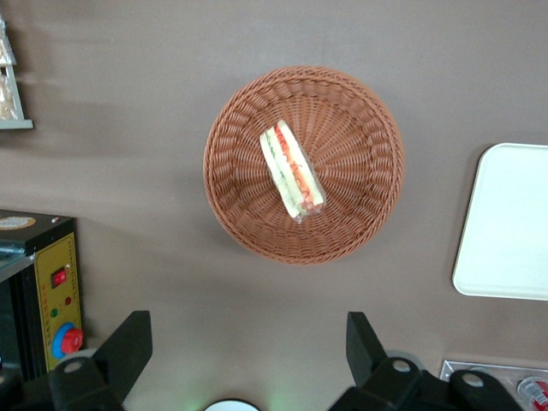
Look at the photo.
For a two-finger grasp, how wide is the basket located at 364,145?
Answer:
29 centimeters.
